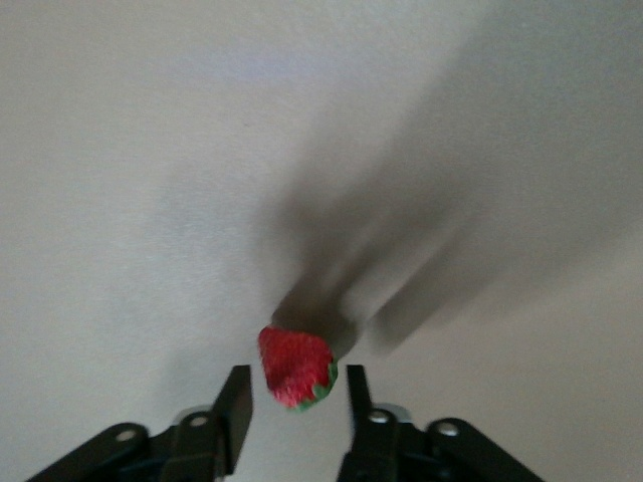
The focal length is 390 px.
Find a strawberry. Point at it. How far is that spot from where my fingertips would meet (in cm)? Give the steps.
Where the fingertips would meet: at (298, 384), depth ~ 16.4 cm
Strawberry: at (299, 367), depth ~ 14.6 cm
Forward = object depth - fingertip depth = 14.6 - 16.4 = -1.8 cm
Right of the fingertips ~ 0.2 cm
Down from the fingertips ~ -1.3 cm
Straight-line distance = sqrt(forward**2 + right**2 + down**2) = sqrt((-1.8)**2 + 0.2**2 + (-1.3)**2) = 2.2 cm
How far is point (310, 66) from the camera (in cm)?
13.5
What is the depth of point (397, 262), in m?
0.16
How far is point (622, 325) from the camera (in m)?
0.16
